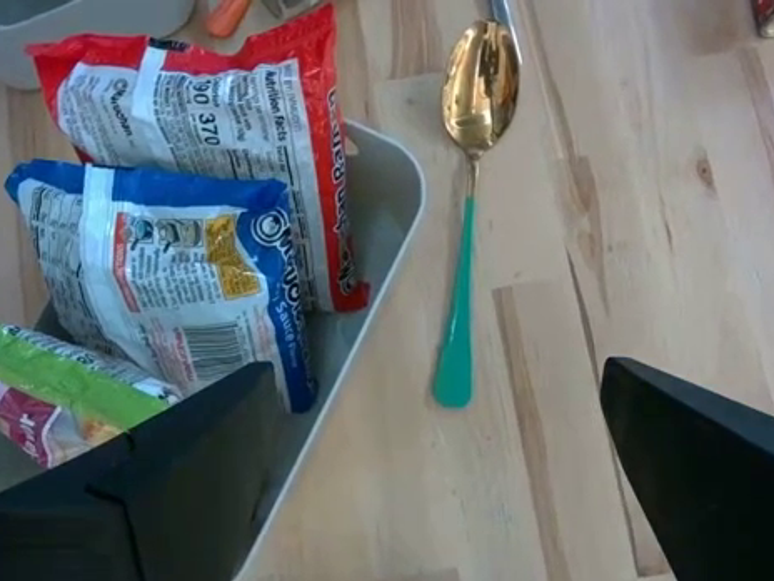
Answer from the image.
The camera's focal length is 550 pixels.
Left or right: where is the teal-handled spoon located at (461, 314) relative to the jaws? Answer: right
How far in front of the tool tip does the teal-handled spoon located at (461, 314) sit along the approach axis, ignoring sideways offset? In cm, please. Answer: 17.0
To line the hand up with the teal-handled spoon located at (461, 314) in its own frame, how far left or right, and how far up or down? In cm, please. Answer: right by 2.1 / down by 5.4
